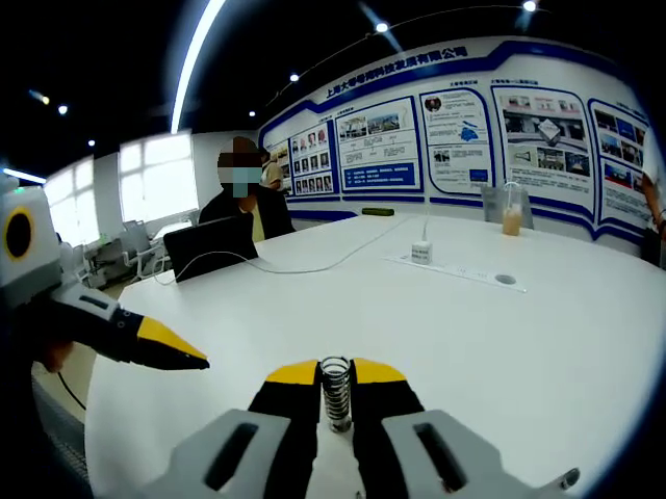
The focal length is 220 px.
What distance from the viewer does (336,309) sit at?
0.284m

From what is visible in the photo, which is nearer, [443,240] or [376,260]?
[376,260]

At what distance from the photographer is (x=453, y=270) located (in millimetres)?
357

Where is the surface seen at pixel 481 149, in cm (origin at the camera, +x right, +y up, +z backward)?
(129.5, 97.0, -147.3)

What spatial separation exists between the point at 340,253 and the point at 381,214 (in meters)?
0.575

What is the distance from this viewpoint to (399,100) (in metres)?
1.853

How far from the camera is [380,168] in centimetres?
237.4

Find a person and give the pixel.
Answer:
[250,203]

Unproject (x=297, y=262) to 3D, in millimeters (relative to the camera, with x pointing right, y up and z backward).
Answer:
(-89, -12, -482)

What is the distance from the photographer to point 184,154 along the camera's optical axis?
10.656ft

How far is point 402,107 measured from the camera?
1.871 metres

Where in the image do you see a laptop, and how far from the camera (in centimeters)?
[213, 243], 46.5 centimeters

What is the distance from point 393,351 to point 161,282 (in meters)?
0.552

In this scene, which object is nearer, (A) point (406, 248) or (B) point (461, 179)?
(A) point (406, 248)

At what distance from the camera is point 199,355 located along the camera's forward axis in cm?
10.1

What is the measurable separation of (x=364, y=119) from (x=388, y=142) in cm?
46.8

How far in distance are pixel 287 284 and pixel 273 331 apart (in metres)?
0.136

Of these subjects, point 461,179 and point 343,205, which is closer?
point 461,179

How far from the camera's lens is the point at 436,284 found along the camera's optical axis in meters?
0.321
